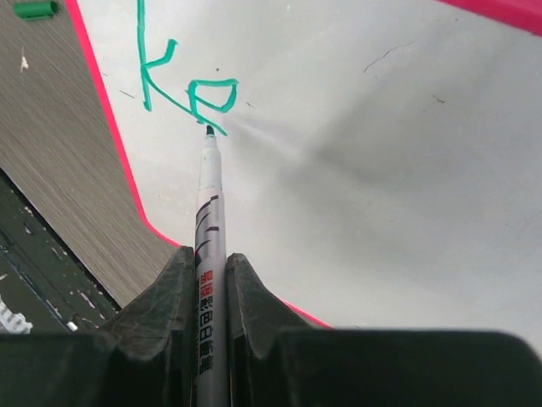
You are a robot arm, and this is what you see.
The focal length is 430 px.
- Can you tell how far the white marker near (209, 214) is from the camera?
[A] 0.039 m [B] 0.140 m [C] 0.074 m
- B
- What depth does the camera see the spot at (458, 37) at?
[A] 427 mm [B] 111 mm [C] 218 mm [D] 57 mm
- B
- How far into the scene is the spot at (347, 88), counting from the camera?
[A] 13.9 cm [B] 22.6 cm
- A
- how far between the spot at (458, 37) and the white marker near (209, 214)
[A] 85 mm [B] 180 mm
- A
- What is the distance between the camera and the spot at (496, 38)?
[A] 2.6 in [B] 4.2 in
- B
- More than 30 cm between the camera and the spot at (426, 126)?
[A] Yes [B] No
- B
